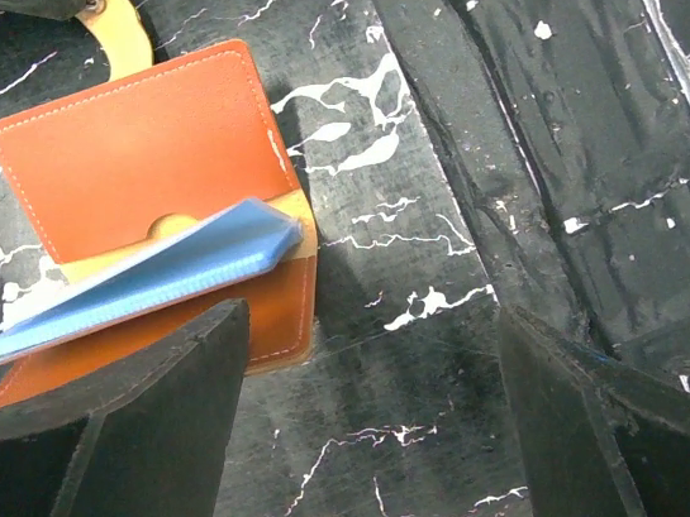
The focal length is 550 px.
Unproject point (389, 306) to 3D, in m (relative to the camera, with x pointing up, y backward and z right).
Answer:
(-0.019, -0.217, 0.018)

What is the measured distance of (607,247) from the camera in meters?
0.21

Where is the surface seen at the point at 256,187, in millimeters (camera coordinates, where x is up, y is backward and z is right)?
(27, -211, -34)

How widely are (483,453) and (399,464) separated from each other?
0.03 metres

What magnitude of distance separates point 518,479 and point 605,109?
150 millimetres

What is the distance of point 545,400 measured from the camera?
0.349ft

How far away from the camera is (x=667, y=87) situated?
20.2 cm

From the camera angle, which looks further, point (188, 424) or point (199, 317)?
point (199, 317)

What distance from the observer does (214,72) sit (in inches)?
7.78

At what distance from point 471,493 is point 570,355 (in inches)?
5.37

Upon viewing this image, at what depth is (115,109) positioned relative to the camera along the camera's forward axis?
20.4 cm

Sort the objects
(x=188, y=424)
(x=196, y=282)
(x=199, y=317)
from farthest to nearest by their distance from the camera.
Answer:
(x=196, y=282)
(x=199, y=317)
(x=188, y=424)

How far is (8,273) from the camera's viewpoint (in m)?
0.24

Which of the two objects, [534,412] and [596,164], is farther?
[596,164]

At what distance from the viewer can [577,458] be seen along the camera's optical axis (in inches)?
3.51

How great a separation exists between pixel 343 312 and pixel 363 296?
0.034 feet

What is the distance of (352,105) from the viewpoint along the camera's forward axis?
218mm

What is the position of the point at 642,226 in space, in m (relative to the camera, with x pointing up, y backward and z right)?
(0.012, -0.206, 0.117)

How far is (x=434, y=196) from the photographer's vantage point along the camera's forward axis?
214 mm

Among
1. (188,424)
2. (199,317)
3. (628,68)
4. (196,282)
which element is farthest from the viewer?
(628,68)

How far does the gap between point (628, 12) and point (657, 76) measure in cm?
2.8
